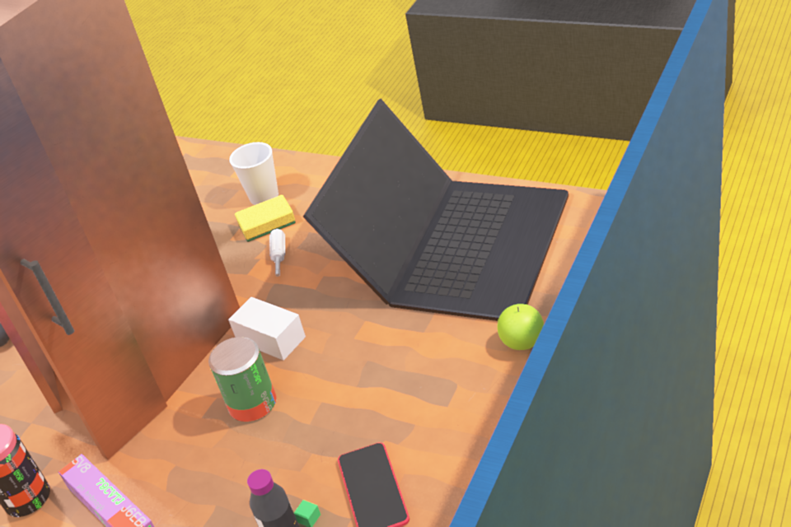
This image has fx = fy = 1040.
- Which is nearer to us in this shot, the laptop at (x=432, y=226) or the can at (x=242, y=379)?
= can
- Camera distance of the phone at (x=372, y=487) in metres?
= 1.38
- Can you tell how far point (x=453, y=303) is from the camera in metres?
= 1.62
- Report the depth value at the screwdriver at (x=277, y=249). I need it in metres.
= 1.78
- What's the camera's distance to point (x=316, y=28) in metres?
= 3.97
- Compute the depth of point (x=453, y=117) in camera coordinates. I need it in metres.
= 3.29
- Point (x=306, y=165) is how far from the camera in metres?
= 2.01
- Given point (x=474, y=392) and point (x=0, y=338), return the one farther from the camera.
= point (x=0, y=338)
